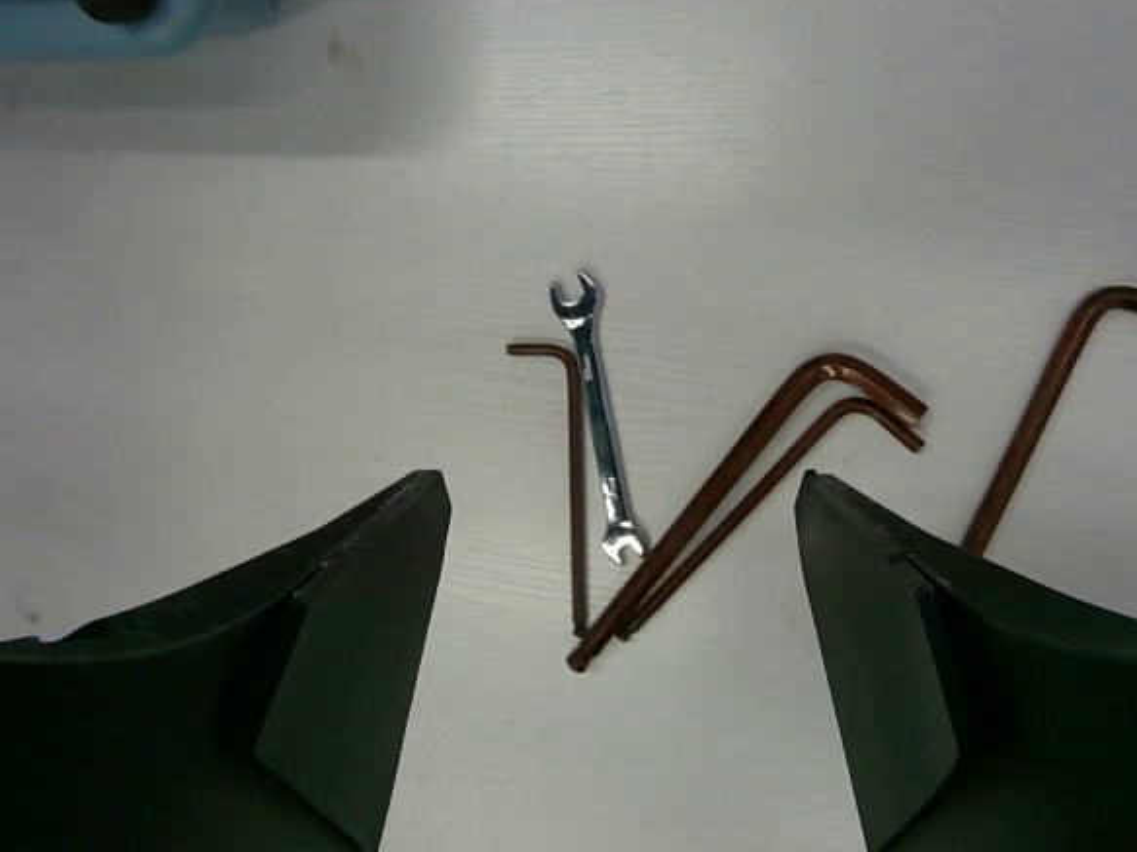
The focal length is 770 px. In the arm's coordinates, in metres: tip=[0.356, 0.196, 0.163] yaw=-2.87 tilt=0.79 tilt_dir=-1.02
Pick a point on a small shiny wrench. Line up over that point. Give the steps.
Small shiny wrench: pixel (601, 414)
Spot straight below the gripper: (734, 393)
Error right in the image ≈ -0.052 m
Error up in the image ≈ -0.009 m
Image right, in the arm's axes = (cos(yaw), sin(yaw)) = (cos(-2.87), sin(-2.87)) = (-0.963, -0.268)
Image up, in the arm's axes = (-sin(yaw), cos(yaw)) = (0.268, -0.963)
Move = error right × image right + error up × image up = -0.052 × (-0.963, -0.268) + (-0.009) × (0.268, -0.963) = (0.048, 0.023) m
Goal = tip + move = (0.356, 0.196) + (0.048, 0.023) = (0.404, 0.219) m
Length of the move = √(0.048² + 0.023²) = 0.053 m
Lined up already (within 0.02 m)? 0.053 ≥ 0.02, so no
